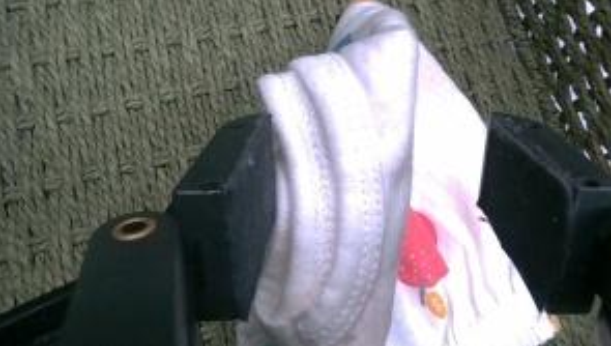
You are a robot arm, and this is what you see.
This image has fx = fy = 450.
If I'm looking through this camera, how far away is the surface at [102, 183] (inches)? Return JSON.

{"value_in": 7.0}

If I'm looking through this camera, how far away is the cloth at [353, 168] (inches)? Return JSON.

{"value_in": 3.9}

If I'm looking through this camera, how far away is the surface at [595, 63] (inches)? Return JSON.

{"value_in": 6.6}

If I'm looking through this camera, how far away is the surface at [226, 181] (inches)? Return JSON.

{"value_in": 3.2}

